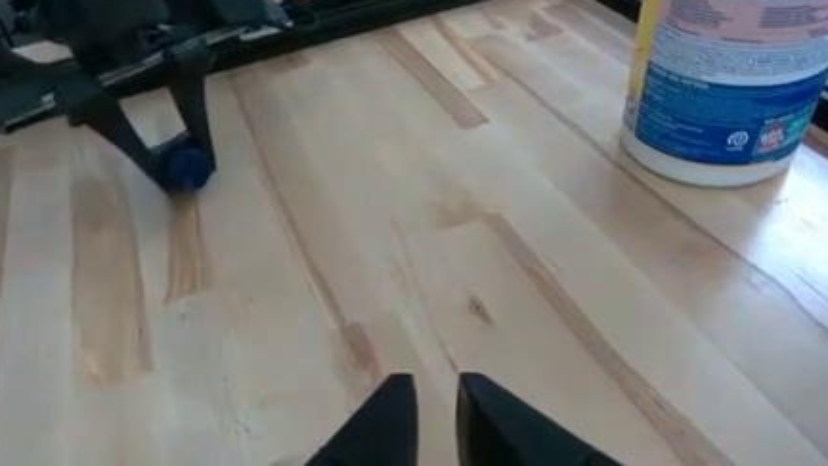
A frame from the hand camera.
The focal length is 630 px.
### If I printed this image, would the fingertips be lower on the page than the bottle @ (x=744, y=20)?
yes

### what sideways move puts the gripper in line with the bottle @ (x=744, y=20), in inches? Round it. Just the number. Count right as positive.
7

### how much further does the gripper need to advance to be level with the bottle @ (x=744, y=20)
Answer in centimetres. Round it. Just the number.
24

